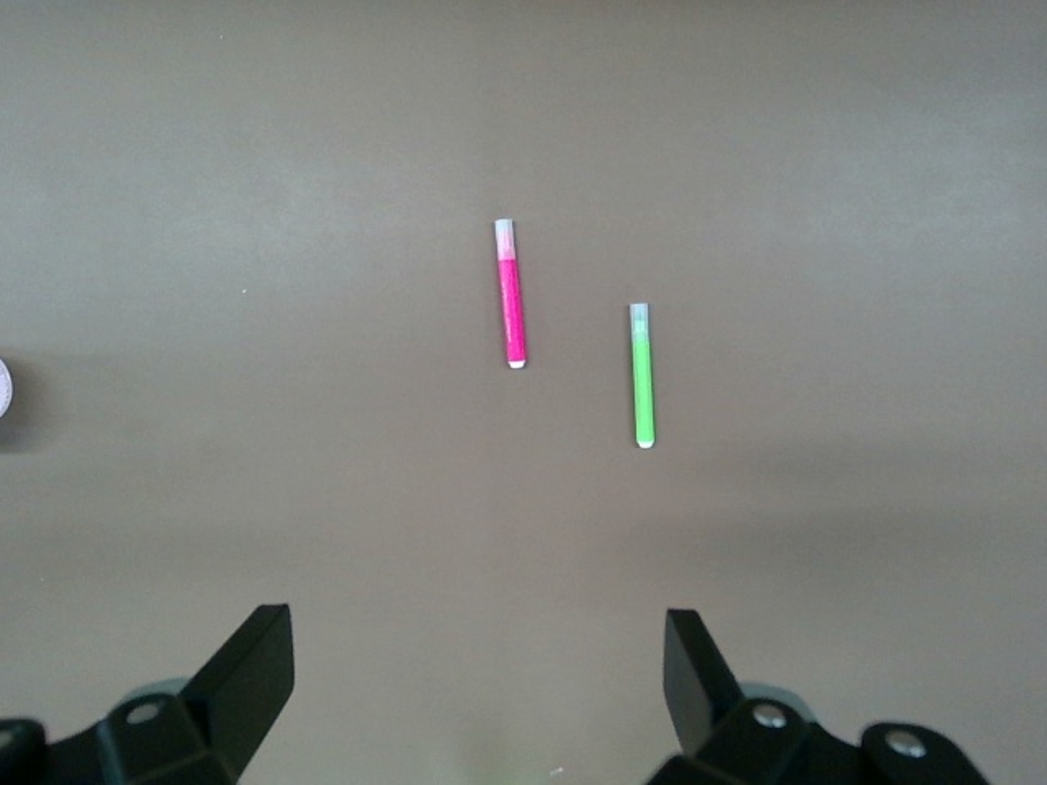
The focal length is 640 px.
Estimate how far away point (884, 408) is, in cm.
58.1
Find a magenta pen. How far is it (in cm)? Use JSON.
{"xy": [511, 293], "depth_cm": 57.6}
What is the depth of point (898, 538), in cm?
59.8
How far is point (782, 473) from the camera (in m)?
0.59
